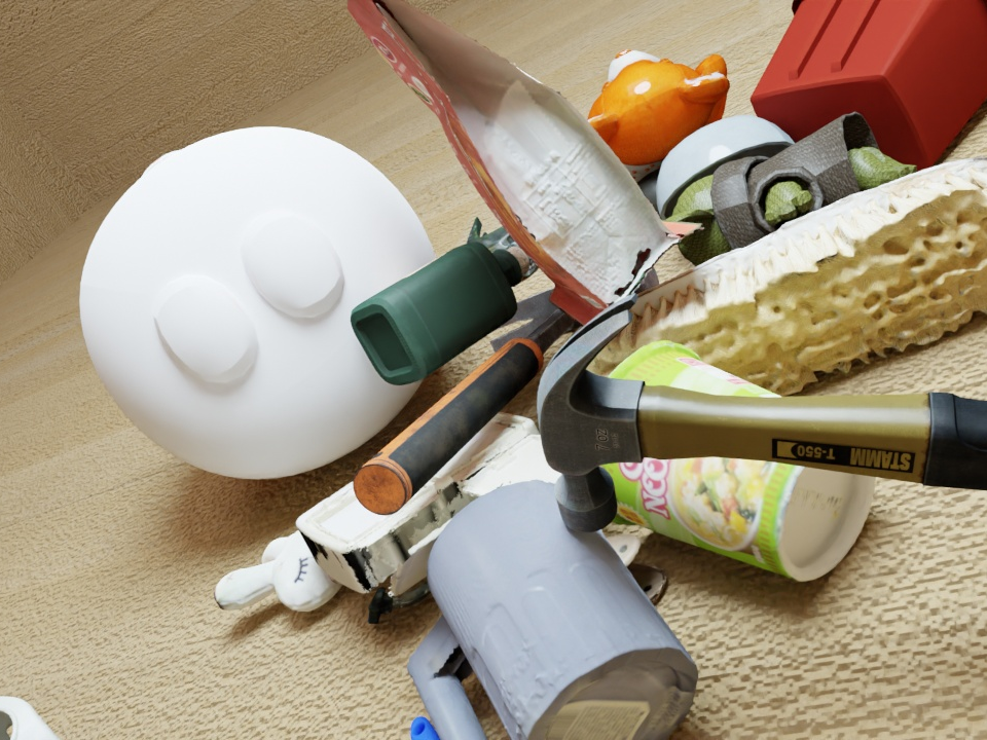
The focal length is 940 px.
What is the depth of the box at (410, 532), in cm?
53.3
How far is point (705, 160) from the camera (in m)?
0.67
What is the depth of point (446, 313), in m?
0.61
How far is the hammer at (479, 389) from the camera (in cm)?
60.2
